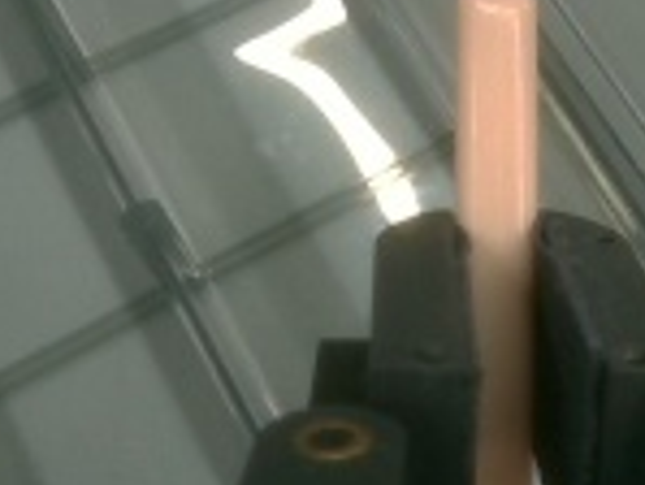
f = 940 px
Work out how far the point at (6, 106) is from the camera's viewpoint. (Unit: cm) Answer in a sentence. Looking through the camera, the point at (6, 106) is about 19.0 cm away.
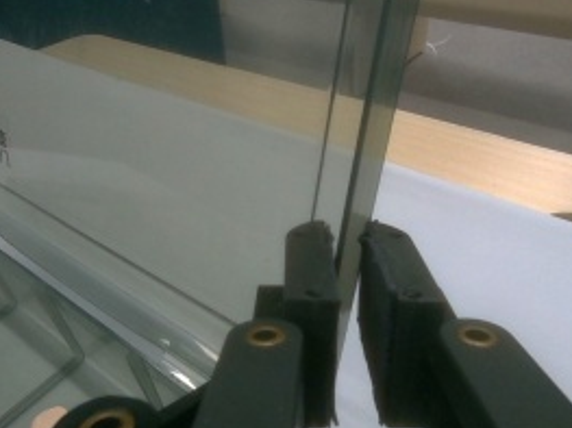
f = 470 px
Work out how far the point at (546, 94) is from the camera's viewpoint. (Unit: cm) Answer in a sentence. Looking through the camera, the point at (546, 94) is about 175.0 cm away.
